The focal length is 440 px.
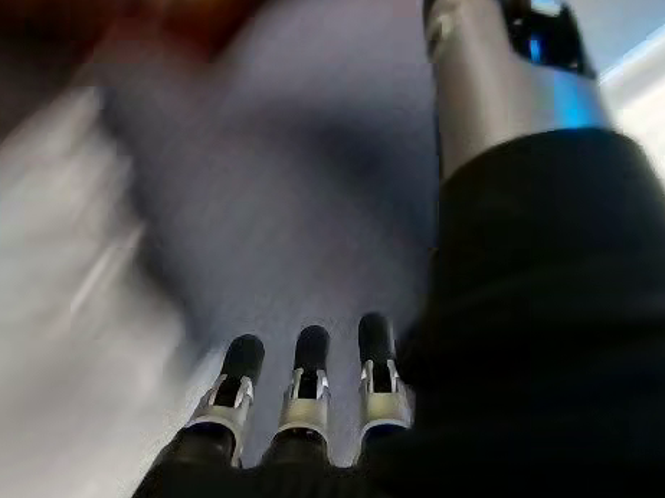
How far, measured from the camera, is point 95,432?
0.407 m

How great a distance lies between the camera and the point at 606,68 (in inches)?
36.53

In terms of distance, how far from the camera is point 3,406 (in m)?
0.407

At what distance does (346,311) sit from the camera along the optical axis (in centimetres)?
59.0

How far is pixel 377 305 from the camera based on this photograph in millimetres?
651
